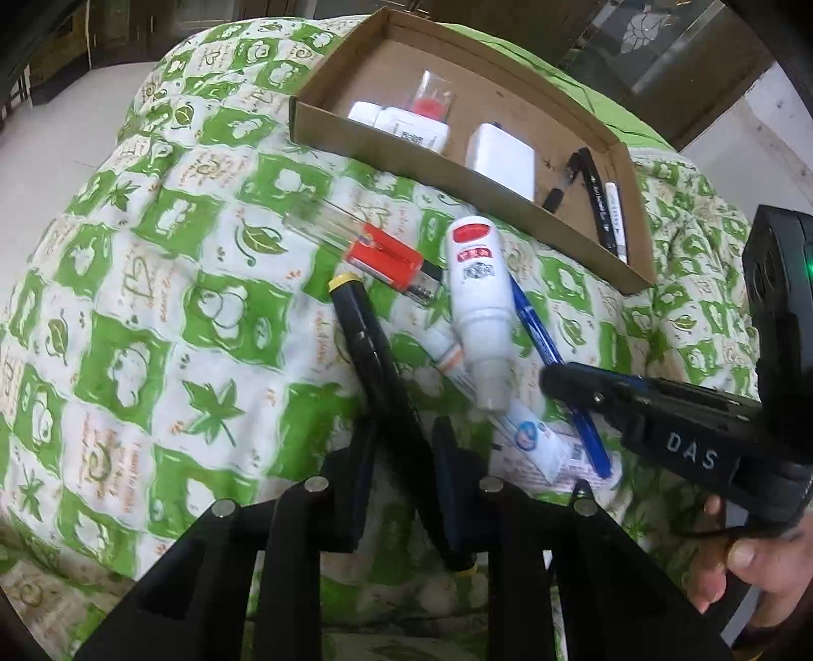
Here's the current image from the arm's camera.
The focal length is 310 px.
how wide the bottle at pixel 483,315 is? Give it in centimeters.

2.8 cm, roughly.

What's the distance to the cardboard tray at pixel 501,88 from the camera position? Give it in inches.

The cardboard tray at pixel 501,88 sits about 9.1 in away.

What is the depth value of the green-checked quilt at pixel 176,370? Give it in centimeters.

Close to 9.5 cm.

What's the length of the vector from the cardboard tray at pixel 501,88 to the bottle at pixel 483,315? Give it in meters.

0.279 m or so.

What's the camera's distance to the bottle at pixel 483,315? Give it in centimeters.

It's 12.9 cm away.

